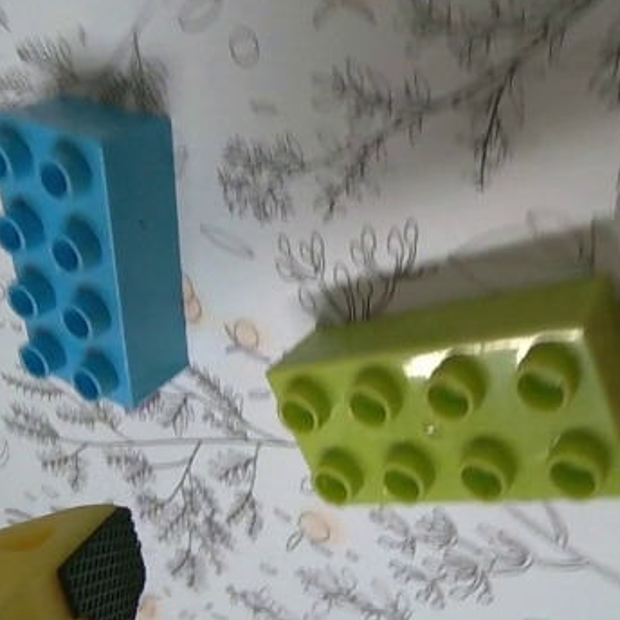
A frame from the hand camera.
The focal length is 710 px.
Operator: gripper needs to line up with the blue lego at (80, 168) — move left or right? Return JSON.
Robot: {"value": "left"}
Operator: To end up at the lime green brick at (503, 397), should the blue lego at (80, 168) be nudged left or right? Return JSON.
Robot: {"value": "right"}
Operator: To drag the blue lego at (80, 168) across to the lime green brick at (503, 397), does it go up or down in the image? Return JSON.
Robot: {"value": "down"}
